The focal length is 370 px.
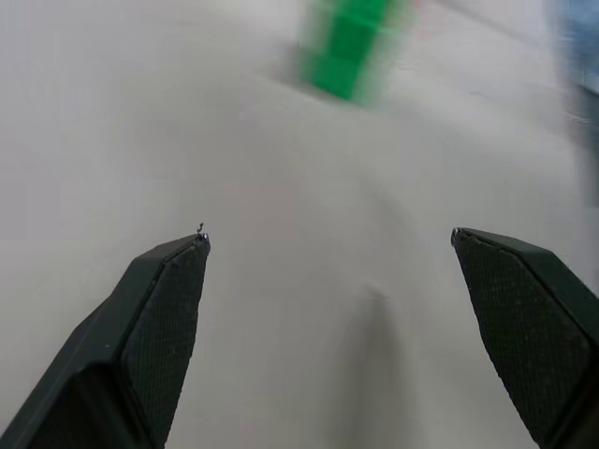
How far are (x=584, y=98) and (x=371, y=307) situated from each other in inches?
8.37

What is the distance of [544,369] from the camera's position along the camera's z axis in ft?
0.212

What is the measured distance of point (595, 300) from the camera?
2.42 inches

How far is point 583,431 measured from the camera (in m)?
0.059

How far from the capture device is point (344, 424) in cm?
10.3

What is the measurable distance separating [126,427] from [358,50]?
0.155 metres

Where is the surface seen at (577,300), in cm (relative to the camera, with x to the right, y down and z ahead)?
(4.7, 1.3, 6.2)

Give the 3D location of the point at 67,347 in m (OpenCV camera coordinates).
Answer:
(-0.037, 0.020, 0.058)

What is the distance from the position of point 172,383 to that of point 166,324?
0.012 meters

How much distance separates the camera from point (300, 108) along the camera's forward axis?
173mm

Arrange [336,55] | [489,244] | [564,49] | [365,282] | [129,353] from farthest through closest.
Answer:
[564,49] → [336,55] → [365,282] → [489,244] → [129,353]

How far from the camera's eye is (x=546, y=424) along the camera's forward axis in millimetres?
64

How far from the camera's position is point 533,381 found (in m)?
0.067

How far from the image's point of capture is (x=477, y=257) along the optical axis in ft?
0.294

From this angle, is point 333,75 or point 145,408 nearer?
point 145,408

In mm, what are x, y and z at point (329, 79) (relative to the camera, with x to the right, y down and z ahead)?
(14, -68, 171)

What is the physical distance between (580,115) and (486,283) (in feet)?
0.641

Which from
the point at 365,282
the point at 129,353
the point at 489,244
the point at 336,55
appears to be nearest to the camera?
the point at 129,353

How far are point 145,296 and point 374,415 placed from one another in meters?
0.076

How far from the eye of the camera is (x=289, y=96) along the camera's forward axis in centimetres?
17.5

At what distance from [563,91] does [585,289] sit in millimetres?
219

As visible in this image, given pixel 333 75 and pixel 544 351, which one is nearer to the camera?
pixel 544 351

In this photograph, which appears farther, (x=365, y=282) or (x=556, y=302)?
(x=365, y=282)
